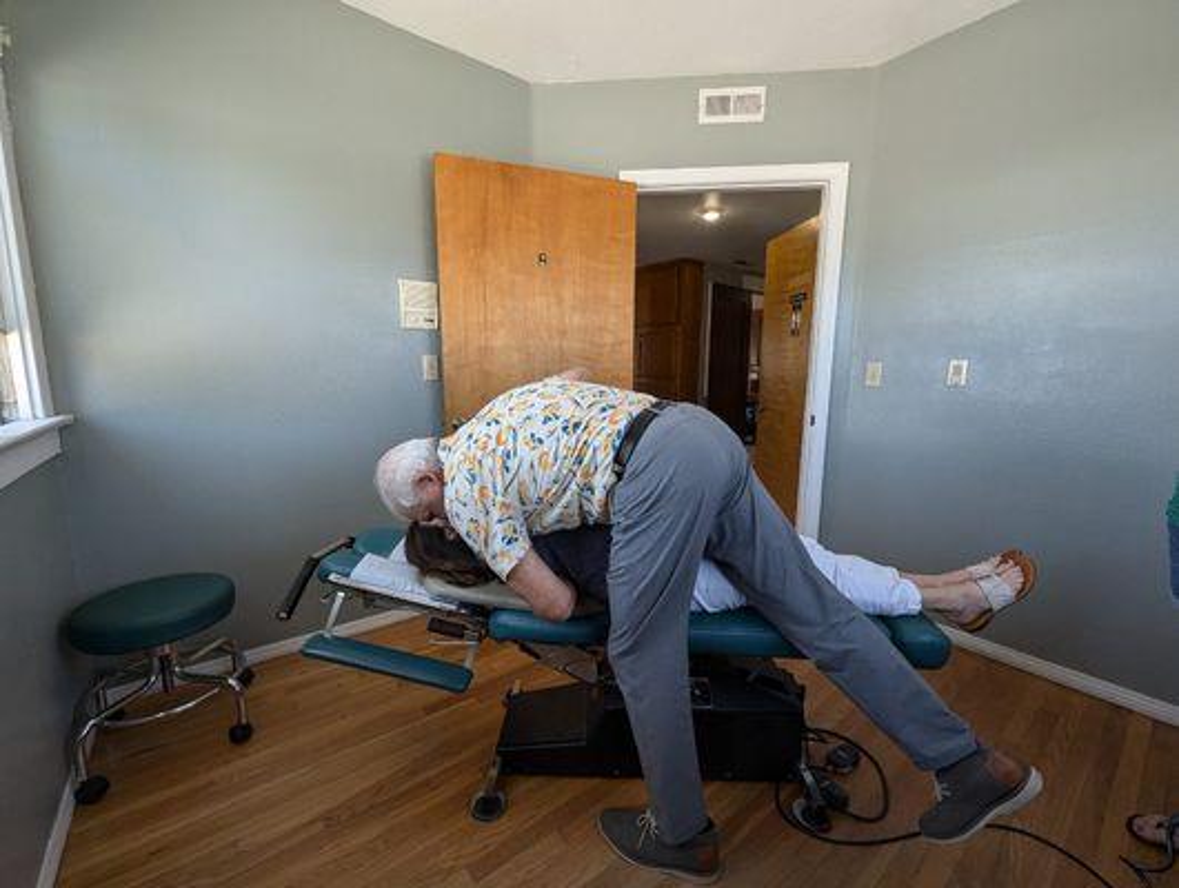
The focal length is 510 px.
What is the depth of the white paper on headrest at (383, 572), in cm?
117.2
